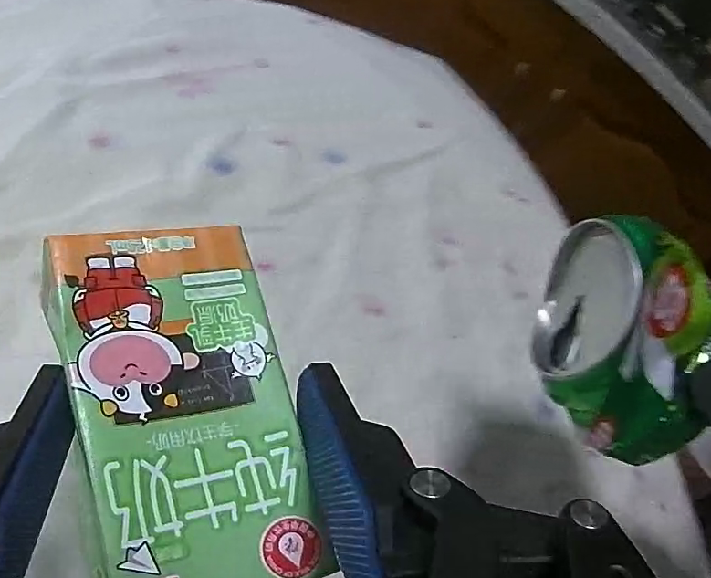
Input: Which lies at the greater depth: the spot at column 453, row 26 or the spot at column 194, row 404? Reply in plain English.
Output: The spot at column 453, row 26 is farther.
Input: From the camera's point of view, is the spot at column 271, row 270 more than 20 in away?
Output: nope
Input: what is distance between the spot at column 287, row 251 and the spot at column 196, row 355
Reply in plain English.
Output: Estimated: 5.5 in.
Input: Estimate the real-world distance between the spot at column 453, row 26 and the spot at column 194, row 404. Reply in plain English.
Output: It's about 31.7 in.
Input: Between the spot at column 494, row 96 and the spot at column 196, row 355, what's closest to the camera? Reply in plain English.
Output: Pretty sure it's the spot at column 196, row 355.
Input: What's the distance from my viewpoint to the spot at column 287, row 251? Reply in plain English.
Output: The spot at column 287, row 251 sits about 9.8 in away.
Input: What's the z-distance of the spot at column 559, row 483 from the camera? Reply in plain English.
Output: That's 10.2 in.
